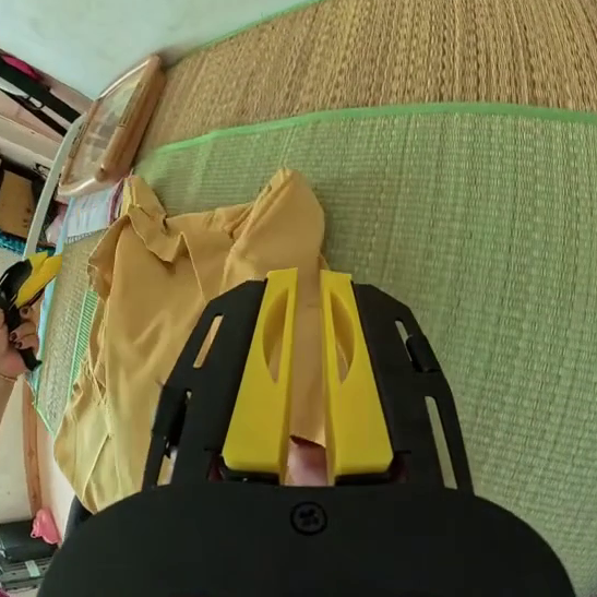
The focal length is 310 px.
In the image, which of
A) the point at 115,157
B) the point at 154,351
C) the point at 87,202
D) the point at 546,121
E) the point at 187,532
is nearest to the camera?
the point at 187,532

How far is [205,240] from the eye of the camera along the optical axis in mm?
361

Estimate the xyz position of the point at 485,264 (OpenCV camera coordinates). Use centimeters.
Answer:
(15.9, -2.8, 23.2)

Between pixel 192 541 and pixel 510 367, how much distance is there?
254 millimetres

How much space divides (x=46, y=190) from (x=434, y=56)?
1.086 metres

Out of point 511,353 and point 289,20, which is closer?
point 511,353

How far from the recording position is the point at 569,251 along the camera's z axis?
0.194 meters

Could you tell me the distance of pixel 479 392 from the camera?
221mm

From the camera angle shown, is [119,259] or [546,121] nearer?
[546,121]

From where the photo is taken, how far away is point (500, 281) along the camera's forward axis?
0.224 m

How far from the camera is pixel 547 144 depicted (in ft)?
0.679

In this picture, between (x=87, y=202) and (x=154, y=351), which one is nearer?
(x=154, y=351)

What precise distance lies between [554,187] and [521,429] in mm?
211

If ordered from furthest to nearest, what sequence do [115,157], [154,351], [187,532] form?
1. [115,157]
2. [154,351]
3. [187,532]

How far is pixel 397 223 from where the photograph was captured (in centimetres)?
27.8

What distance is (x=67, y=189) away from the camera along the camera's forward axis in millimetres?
658

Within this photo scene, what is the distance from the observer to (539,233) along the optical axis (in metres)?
0.209

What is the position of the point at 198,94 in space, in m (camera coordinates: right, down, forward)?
(-0.203, -0.400, 0.510)

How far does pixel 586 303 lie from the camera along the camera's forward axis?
18.2 centimetres

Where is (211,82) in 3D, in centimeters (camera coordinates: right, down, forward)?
(-17.4, -41.5, 49.4)

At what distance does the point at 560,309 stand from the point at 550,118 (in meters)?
0.188

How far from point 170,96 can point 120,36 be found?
24.5cm

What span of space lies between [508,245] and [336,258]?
16.3cm
